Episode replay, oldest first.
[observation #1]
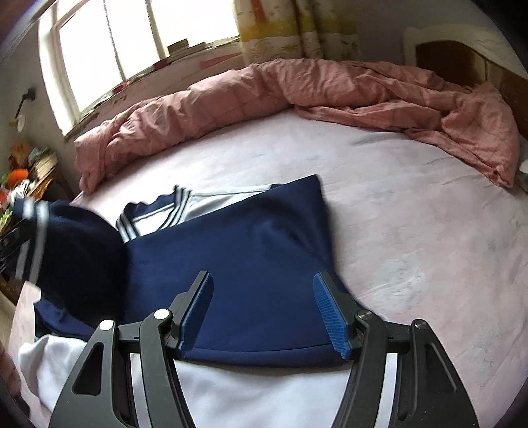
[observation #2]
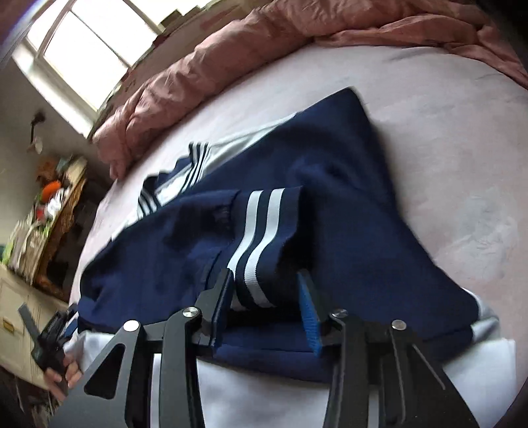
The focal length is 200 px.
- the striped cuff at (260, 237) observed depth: 13.9 cm.
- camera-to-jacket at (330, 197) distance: 13.6 cm.
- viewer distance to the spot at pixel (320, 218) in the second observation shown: 13.6 cm.
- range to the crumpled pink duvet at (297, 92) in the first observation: 55.0 cm.
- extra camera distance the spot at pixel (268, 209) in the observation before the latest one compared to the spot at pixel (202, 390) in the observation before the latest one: 13.7 cm.
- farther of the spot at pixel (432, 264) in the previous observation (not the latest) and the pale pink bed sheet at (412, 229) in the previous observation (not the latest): The pale pink bed sheet at (412, 229) in the previous observation (not the latest).
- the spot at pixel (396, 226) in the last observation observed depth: 11.0 cm.
